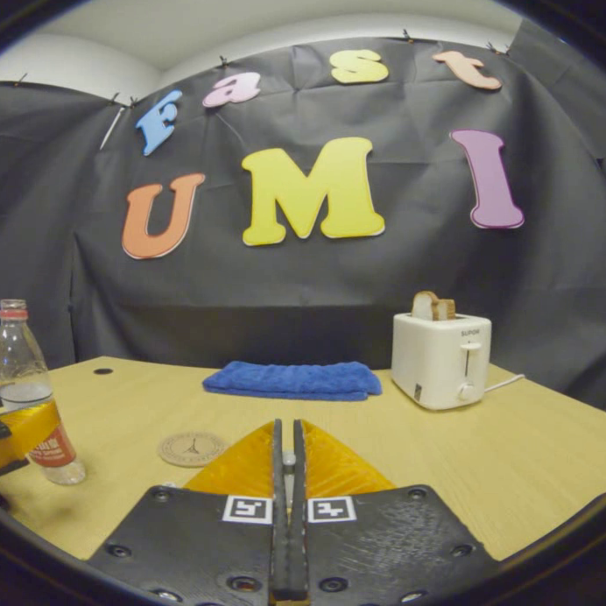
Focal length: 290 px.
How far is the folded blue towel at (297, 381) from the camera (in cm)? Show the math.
True size ≈ 36.7 cm
Opposite edges: (203, 381), (379, 381)
Apparent size = 379 - 203 = 176 px
Depth = focal length × true size / apparent size = 290 × 36.7 / 176 = 60.5 cm
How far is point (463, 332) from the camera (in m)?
0.385
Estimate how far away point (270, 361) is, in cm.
75.8
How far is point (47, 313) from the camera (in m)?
0.749
